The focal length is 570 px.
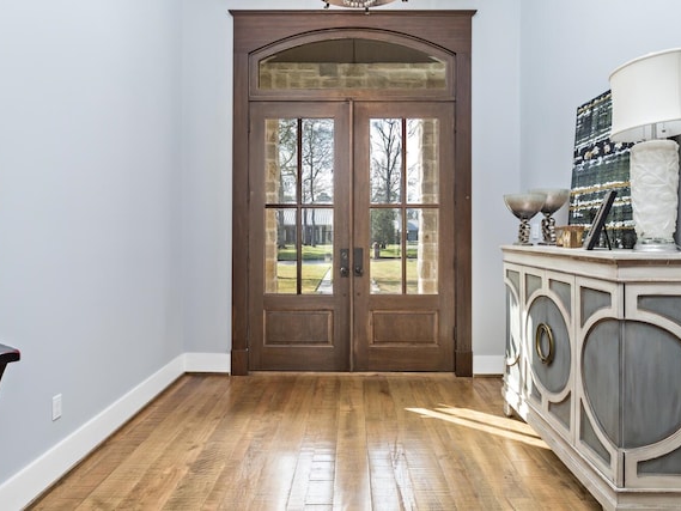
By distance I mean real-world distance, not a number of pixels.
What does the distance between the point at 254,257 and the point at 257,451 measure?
2.00m

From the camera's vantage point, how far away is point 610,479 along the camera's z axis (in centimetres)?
209

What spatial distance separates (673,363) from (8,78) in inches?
108

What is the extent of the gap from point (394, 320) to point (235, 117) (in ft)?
6.89

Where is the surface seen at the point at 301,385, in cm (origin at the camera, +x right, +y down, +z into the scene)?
(-30, 98, 427)

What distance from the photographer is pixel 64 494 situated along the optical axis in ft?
8.13

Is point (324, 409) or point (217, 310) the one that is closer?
point (324, 409)

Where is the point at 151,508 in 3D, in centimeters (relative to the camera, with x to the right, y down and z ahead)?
(-77, 104, 233)

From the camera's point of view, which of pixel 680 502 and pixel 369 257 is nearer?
pixel 680 502

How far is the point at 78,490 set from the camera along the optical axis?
2523 mm

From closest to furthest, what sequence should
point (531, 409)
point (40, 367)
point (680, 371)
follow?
1. point (680, 371)
2. point (40, 367)
3. point (531, 409)

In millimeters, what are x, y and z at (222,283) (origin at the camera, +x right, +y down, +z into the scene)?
(-967, 225, 4645)

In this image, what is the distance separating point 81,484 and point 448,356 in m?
2.89

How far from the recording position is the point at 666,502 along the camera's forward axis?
6.68 feet

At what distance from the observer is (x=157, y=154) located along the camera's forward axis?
402cm

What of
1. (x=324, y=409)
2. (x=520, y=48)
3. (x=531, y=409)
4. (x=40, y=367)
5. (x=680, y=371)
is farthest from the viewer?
(x=520, y=48)

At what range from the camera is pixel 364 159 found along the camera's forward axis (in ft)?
15.2

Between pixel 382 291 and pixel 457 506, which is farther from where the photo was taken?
pixel 382 291

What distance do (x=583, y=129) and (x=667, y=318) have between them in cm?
156

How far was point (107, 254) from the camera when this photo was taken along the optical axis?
3175 mm

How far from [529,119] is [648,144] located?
217 cm

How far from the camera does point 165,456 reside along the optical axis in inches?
114

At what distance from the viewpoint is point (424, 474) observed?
8.67 ft
